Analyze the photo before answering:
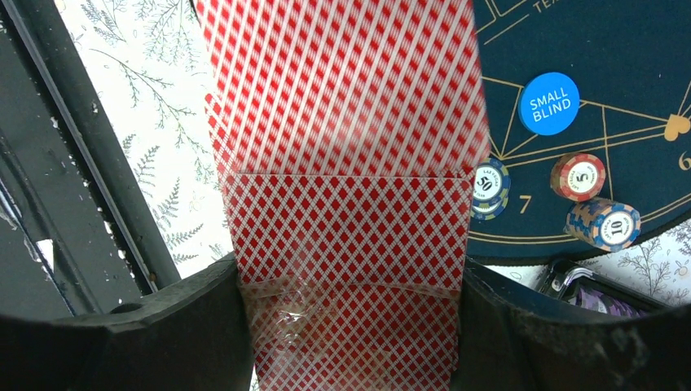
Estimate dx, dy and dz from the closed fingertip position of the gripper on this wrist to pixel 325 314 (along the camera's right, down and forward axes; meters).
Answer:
(-0.006, 0.015, -0.047)

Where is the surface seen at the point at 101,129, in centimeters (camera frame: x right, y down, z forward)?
(-19.6, -5.6, 27.6)

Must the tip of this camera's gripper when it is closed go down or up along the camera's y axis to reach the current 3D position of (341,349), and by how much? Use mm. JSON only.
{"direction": "down", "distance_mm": 27}

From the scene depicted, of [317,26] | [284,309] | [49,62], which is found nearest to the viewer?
[317,26]

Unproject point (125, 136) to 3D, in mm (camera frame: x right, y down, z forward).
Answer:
(-178, -50, 278)

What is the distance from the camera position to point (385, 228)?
9.4cm

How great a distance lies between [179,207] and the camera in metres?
0.29

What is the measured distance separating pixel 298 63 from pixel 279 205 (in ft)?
0.12

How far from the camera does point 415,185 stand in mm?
90

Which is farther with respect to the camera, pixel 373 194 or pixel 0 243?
pixel 0 243

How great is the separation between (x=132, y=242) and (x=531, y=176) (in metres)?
0.35

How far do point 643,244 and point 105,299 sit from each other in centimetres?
49.5

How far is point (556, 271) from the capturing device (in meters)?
0.30

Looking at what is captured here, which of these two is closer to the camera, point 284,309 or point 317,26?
point 317,26

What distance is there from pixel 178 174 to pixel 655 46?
406mm

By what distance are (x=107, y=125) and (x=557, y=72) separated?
1.189 feet

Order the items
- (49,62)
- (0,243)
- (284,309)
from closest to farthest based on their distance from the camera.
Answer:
1. (284,309)
2. (49,62)
3. (0,243)

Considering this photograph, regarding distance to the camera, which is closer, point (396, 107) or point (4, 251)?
point (396, 107)

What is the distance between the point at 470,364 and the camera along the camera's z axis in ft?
0.29

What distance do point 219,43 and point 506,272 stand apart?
1.040 ft

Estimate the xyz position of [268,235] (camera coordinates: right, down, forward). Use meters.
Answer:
(-0.022, 0.010, 0.097)

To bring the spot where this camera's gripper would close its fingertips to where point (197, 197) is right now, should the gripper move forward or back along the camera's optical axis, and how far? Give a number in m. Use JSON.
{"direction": "forward", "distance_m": 0.143}

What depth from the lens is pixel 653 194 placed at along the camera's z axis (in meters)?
0.32

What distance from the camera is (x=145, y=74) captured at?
0.882 ft

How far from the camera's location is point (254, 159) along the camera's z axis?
0.09 m

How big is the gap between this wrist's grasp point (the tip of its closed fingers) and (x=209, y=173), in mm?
185

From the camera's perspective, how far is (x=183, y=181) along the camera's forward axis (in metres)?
0.29
